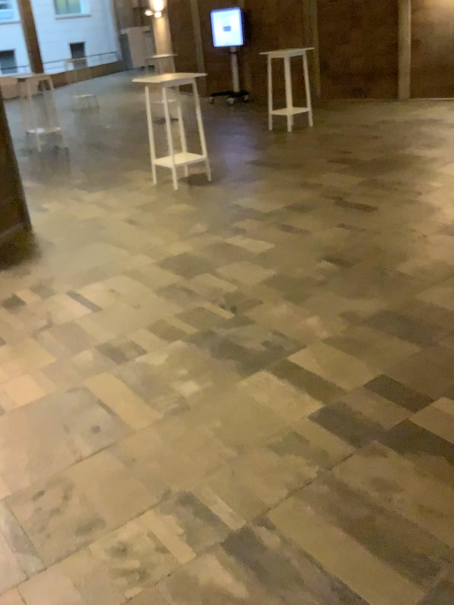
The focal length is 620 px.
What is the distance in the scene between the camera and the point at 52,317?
4.01 meters

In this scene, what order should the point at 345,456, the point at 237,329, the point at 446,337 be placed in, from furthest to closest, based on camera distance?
the point at 237,329 → the point at 446,337 → the point at 345,456

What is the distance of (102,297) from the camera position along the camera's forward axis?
4205 mm

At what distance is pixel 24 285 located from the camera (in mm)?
4566

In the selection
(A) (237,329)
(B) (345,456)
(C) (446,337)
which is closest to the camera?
(B) (345,456)

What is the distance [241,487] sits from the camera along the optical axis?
2.40 meters

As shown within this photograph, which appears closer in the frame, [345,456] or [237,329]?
[345,456]

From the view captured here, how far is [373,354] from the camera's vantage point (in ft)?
10.5

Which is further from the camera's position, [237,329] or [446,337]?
[237,329]

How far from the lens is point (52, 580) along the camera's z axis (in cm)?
210

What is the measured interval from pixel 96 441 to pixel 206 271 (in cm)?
193

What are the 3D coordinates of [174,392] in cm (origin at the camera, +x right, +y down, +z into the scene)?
(-26, 44, 307)

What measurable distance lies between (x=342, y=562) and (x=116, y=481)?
0.94m

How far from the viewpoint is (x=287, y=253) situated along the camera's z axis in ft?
15.2

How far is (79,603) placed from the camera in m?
2.00

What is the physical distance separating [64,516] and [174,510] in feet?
1.35

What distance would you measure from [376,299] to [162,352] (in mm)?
1334

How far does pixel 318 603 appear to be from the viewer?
1913 mm

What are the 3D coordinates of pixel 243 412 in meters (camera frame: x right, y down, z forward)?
(0.08, 0.50, 2.86)

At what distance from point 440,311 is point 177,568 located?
85.4 inches

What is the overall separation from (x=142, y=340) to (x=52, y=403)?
2.26ft

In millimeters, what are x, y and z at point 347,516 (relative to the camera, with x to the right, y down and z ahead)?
(425, 751, 2214)
